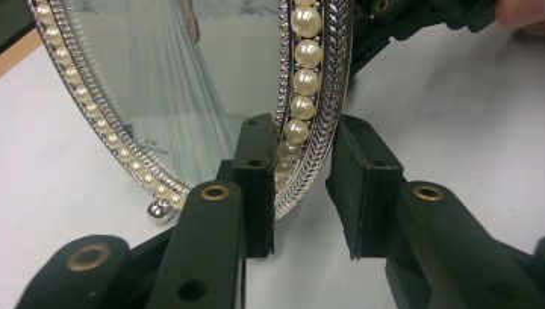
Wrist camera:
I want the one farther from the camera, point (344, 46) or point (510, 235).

point (510, 235)

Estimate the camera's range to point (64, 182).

205 millimetres

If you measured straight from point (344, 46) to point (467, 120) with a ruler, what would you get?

112 millimetres

